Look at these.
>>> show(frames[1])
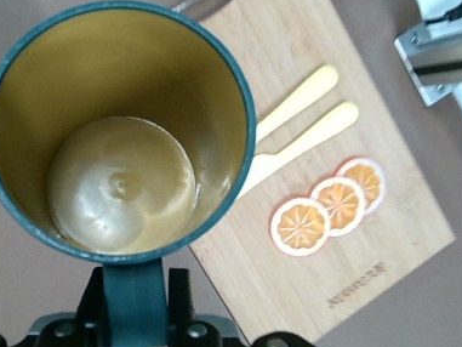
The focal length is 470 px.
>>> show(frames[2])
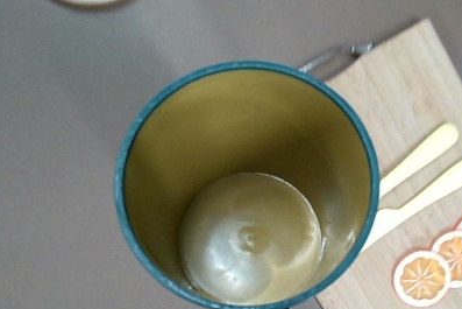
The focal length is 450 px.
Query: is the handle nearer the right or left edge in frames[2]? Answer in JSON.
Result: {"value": "right"}
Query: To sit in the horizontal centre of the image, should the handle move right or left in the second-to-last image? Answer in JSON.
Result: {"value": "left"}
